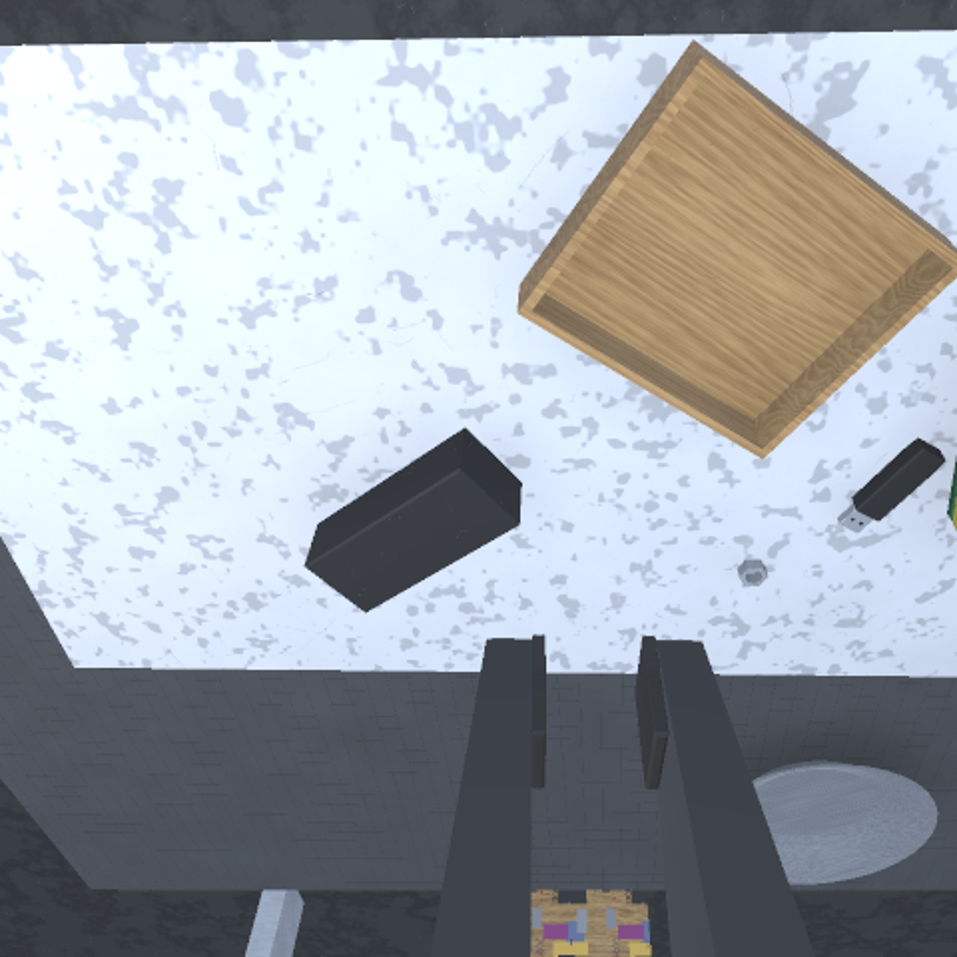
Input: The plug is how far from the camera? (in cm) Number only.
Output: 38.9
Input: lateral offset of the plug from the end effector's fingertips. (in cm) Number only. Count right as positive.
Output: 15.4
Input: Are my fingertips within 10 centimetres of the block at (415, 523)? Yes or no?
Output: no
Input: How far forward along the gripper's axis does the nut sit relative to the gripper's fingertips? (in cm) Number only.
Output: 22.4
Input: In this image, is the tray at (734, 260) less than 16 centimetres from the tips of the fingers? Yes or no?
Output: no
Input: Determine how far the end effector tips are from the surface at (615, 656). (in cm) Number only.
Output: 36.0
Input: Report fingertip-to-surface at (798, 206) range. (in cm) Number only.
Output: 24.0
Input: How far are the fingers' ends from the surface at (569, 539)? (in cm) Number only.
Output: 29.4
